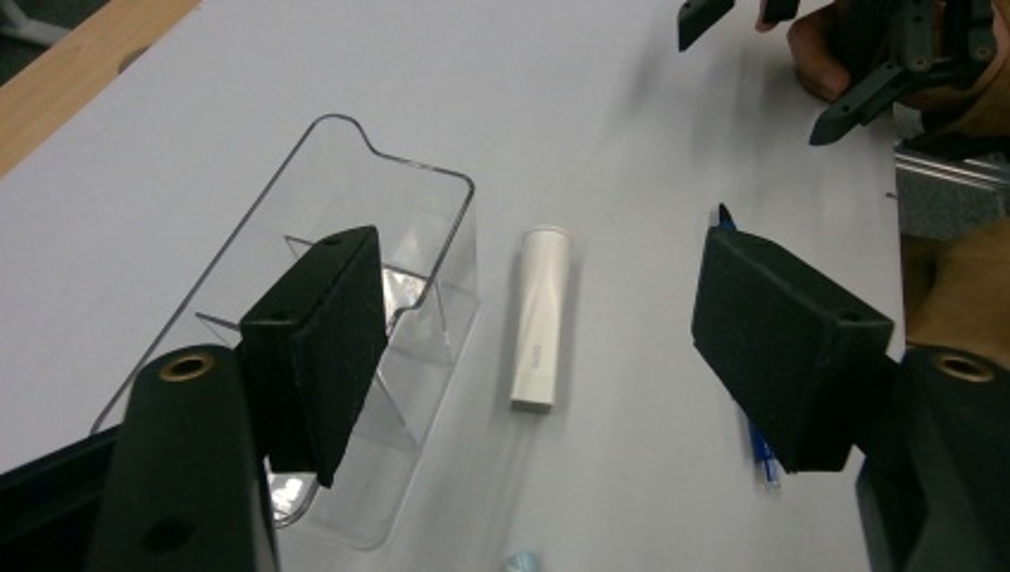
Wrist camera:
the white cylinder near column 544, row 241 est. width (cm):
1.9
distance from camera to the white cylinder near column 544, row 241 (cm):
25.4
